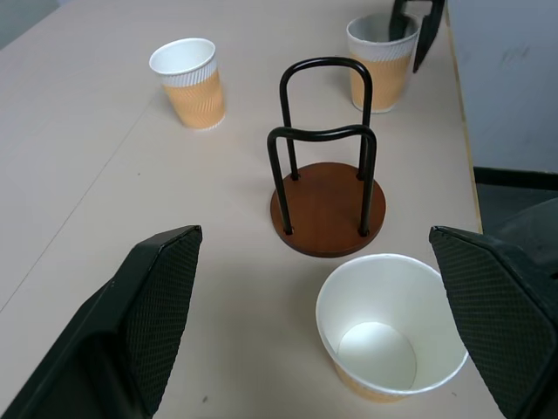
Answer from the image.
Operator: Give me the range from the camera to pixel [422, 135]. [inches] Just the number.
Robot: 14.2
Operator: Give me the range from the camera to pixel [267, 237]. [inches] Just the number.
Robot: 12.1
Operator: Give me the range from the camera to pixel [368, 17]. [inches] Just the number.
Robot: 14.1
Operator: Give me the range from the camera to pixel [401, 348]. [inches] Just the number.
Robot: 9.3
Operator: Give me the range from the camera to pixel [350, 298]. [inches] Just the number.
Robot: 8.5
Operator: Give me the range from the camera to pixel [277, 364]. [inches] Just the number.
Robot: 9.4
